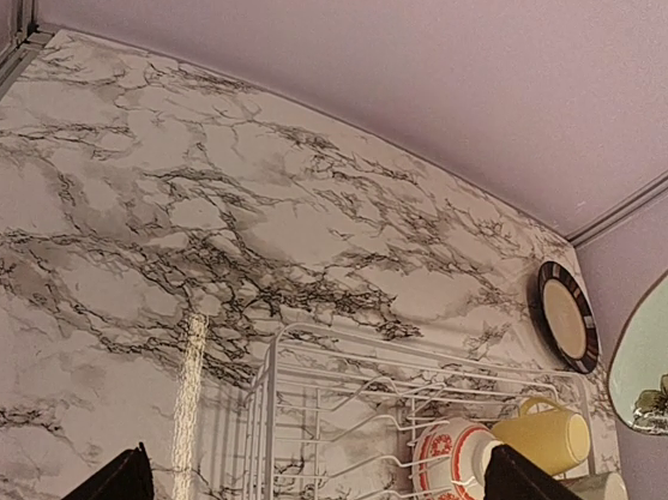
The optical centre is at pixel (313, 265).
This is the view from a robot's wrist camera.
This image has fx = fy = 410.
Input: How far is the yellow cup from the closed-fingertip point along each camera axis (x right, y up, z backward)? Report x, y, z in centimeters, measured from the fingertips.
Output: (24.1, -12.2, -24.4)
